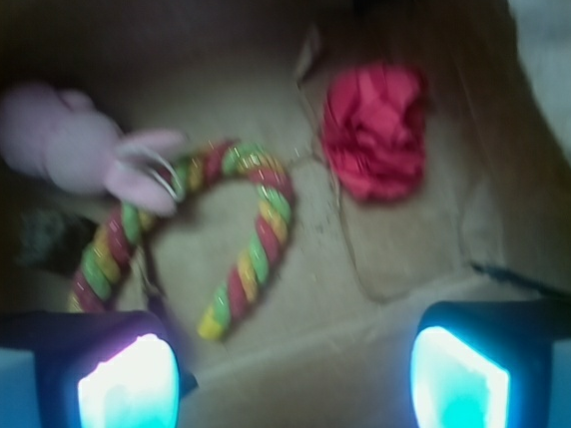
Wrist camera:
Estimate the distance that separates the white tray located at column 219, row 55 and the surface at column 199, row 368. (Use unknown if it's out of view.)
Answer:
unknown
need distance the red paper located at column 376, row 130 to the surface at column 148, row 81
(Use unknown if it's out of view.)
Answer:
5.1 in.
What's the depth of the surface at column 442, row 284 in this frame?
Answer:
6.6 in.
